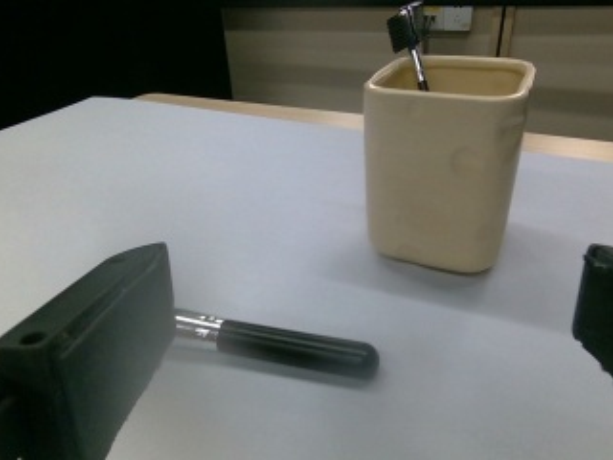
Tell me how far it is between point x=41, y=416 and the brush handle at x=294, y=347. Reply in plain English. In the real scene, point x=41, y=416 and the brush handle at x=294, y=347 are separated by 146 mm, point to point.
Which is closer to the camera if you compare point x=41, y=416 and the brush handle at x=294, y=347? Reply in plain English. Of point x=41, y=416 and the brush handle at x=294, y=347, nearest the camera position is point x=41, y=416.
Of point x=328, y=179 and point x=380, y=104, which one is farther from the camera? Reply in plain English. Of point x=380, y=104 and point x=328, y=179, the one sitting further away is point x=328, y=179.
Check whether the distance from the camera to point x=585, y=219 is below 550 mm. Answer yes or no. yes
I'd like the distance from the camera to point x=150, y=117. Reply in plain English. The distance between the camera and point x=150, y=117 comes out to 552 mm.
